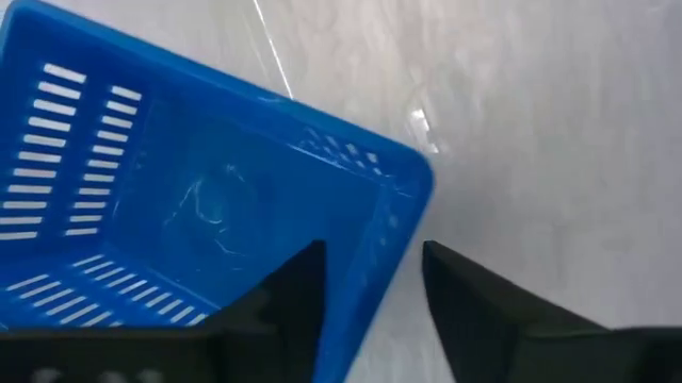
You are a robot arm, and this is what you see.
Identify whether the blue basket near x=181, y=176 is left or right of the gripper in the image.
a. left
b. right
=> a
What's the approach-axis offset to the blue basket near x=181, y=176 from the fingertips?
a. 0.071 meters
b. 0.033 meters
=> a
